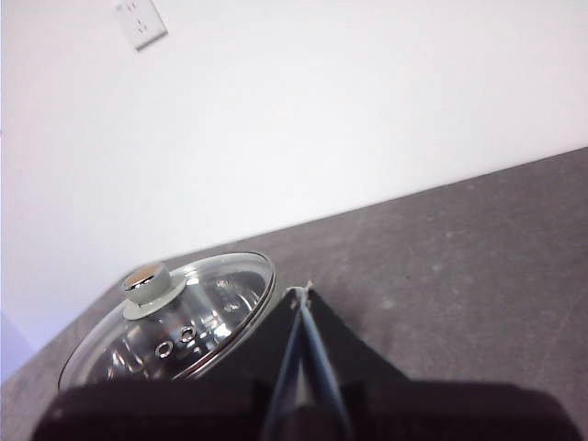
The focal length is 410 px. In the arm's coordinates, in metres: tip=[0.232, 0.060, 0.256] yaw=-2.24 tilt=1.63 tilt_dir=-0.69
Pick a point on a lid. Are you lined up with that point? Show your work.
Lid: at (176, 319)
Going straight down, the gripper lands: below the image
Gap right in the image ≈ -0.172 m
Gap up in the image ≈ 0.249 m
Image right, in the arm's axes = (cos(yaw), sin(yaw)) = (cos(-2.24), sin(-2.24)) = (-0.620, -0.784)
Image up, in the arm's axes = (-sin(yaw), cos(yaw)) = (0.784, -0.620)
Move = gap right × image right + gap up × image up = -0.172 × (-0.620, -0.784) + 0.249 × (0.784, -0.620) = (0.302, -0.020) m
New position = tip + move = (0.232, 0.060) + (0.302, -0.020) = (0.534, 0.040) m
Distance to move = √(0.302² + (-0.020)²) = 0.303 m
Lined up (within 0.02 m)? 0.303 ≥ 0.02, so no
